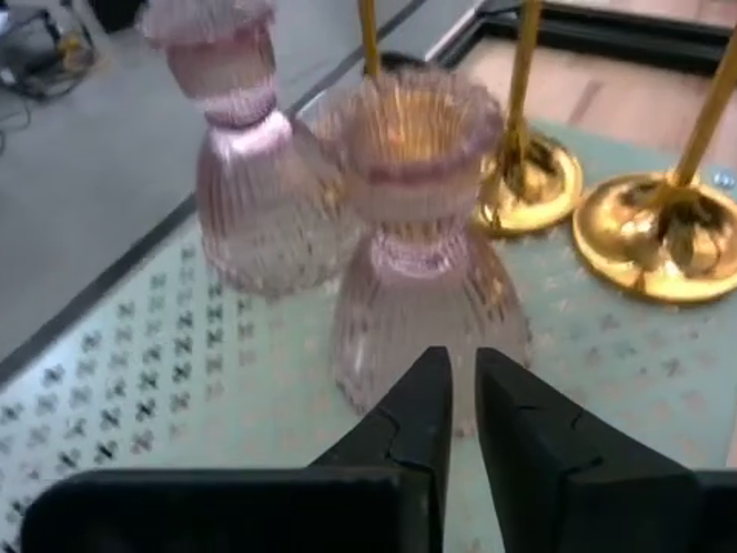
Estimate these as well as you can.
which one is more distant the spot at pixel (52, 403) or the spot at pixel (716, 441)
the spot at pixel (52, 403)
What depth would a depth sensor at the camera report for the spot at pixel (627, 175) in centimetres?
19.4 centimetres
Tell me the distance from the viewpoint to the spot at pixel (134, 413). [centimetres]
17.2 centimetres
Distance, the spot at pixel (627, 175) to the spot at pixel (92, 386) in centimetres?
21.7 centimetres
What's the depth to the spot at pixel (591, 212) in centimetres?
18.6 centimetres
How far off is the spot at pixel (716, 441) from the spot at pixel (591, 212) in centimetres?
9.0 centimetres
